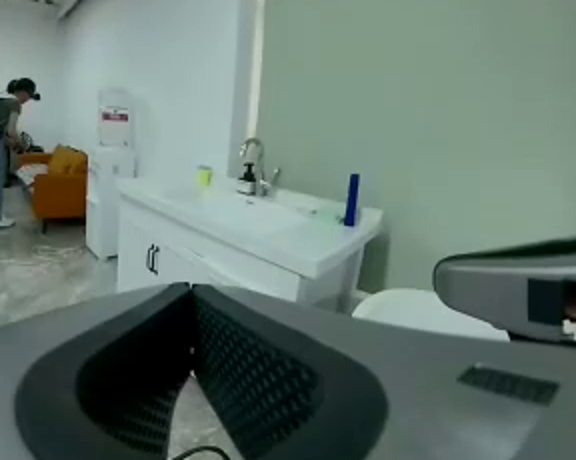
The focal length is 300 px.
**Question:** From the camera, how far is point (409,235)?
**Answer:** Point (409,235) sits about 1.25 m away.

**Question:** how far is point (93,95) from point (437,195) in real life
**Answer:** Close to 3.20 m.

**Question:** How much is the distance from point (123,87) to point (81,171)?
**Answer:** Close to 1.14 m.

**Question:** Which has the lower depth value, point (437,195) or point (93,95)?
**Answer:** I'd say point (437,195).

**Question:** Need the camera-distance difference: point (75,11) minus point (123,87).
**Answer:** 0.62 m.

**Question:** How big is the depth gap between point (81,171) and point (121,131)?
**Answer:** It's 0.72 m farther away.

